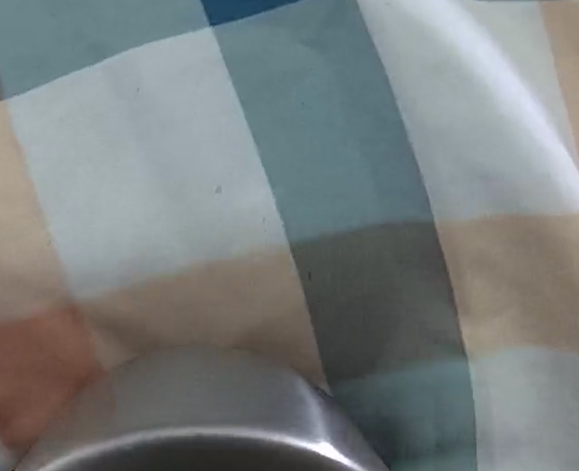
### What depth does the camera see the point at (x=204, y=297) at? [centimeters] Roughly is fine. Format: JSON
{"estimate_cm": 10}

### What depth does the camera see the point at (x=410, y=241) at? [centimeters] Roughly is fine. Format: JSON
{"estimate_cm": 10}

### What depth does the camera see the point at (x=50, y=190) at? [centimeters] Roughly is fine. Format: JSON
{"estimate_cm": 9}

### What depth does the camera see the point at (x=254, y=428) at? [centimeters] Roughly is fine. Format: JSON
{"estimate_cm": 6}

### What depth does the camera see the point at (x=489, y=303) at? [centimeters] Roughly is fine. Format: JSON
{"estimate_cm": 10}

